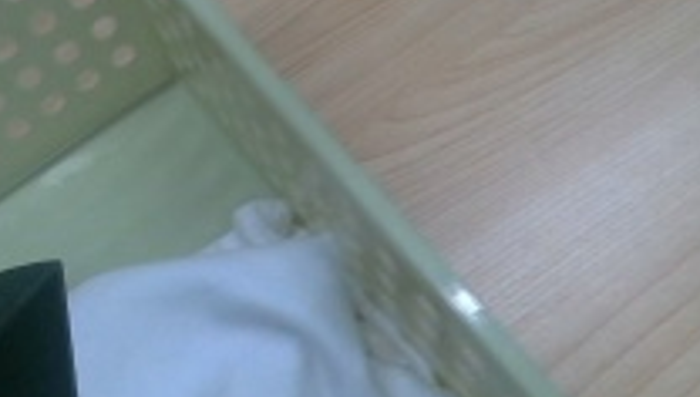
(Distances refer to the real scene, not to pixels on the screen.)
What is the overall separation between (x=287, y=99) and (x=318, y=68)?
0.105m

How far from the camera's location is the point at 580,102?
261 millimetres

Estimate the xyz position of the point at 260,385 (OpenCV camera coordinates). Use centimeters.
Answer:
(-2.3, 4.9, 18.8)

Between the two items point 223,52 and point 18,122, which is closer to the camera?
point 223,52

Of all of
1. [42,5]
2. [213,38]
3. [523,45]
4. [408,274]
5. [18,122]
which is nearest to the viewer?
[408,274]

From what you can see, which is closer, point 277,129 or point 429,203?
point 277,129

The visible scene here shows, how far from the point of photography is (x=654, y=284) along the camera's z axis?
0.232m

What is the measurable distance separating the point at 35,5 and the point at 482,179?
0.154 meters

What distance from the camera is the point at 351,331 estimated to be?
0.638 ft

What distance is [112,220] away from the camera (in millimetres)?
260

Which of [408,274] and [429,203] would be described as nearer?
[408,274]

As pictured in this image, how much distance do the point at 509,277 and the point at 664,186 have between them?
0.060 metres

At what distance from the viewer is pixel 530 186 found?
0.250 m

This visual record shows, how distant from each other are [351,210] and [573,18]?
0.484ft

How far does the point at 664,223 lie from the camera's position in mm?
240

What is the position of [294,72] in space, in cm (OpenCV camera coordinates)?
(-2.1, -4.7, 27.8)

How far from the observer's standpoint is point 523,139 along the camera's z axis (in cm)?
25.7

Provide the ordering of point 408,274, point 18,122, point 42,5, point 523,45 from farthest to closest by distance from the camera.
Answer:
1. point 523,45
2. point 18,122
3. point 42,5
4. point 408,274

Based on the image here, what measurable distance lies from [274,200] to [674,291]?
13.1 cm

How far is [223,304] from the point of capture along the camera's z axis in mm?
194

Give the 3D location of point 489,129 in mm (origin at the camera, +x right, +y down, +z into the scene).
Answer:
(49, -24, 260)

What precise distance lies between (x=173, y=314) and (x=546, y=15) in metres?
0.176

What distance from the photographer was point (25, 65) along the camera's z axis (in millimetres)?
238
